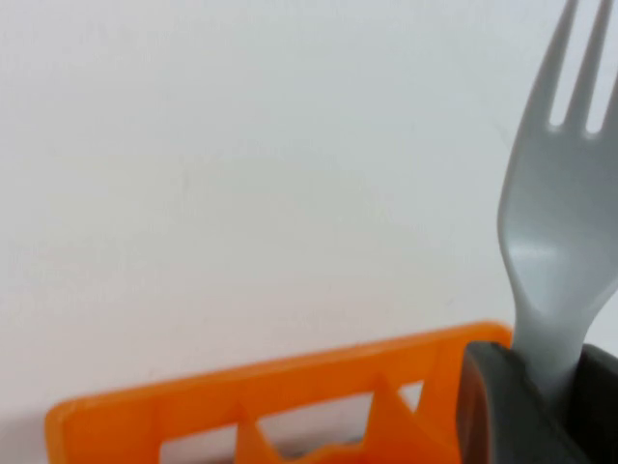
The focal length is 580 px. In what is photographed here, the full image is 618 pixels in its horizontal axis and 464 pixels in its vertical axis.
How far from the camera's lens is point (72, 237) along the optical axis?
24.9cm

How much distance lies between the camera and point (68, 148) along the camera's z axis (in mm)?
233

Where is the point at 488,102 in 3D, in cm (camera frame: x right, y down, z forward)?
(9.8, -7.5, 31.8)

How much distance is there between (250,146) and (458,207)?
13.7 centimetres

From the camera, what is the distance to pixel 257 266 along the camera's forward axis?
0.297m

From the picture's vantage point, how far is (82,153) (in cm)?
23.6

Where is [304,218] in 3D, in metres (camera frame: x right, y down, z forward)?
(-0.001, -0.012, 0.297)

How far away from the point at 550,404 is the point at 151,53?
0.630ft

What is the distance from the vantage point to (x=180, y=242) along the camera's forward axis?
10.70 inches

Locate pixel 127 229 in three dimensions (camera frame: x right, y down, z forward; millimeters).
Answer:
(-79, -5, 258)

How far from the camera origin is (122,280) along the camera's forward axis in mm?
268

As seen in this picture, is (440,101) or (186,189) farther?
(440,101)

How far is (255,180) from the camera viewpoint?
0.275m

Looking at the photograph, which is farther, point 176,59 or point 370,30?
point 370,30

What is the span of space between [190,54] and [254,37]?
2.8 centimetres

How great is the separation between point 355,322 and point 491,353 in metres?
0.239

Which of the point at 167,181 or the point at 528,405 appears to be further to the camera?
the point at 167,181

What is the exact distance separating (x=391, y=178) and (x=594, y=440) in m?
0.221

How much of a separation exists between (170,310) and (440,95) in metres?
0.175

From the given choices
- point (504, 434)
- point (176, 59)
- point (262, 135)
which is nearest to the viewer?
point (504, 434)

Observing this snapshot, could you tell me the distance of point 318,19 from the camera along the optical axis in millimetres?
256

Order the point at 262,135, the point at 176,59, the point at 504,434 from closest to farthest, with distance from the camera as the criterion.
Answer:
1. the point at 504,434
2. the point at 176,59
3. the point at 262,135

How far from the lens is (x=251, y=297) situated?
0.304m
